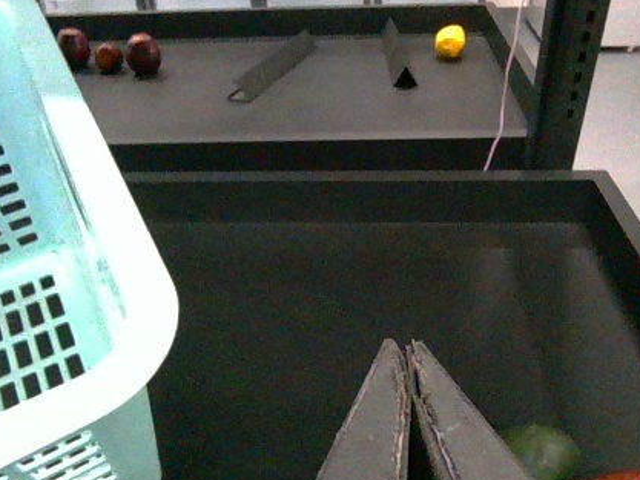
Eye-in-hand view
measured depth of the green fruit at x=541, y=454	0.483 metres.
the spot at x=418, y=425 vs the spot at x=608, y=310 farther	The spot at x=608, y=310.
Euclidean the green fruit at x=541, y=454–the spot at x=114, y=235	0.401 metres.
camera-to-spot at x=574, y=6 distance	0.694 metres.
